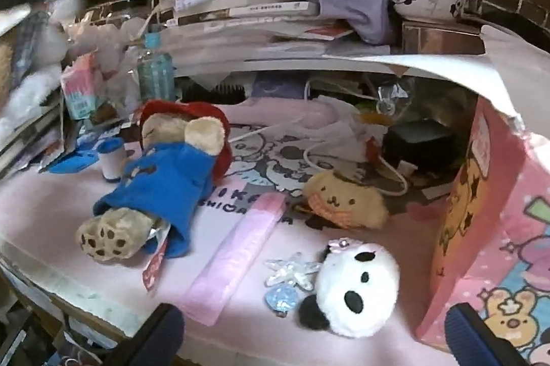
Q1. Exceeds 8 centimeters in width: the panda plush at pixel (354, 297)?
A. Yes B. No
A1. B. No

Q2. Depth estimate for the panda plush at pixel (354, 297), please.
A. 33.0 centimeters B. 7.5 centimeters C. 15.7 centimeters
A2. C. 15.7 centimeters

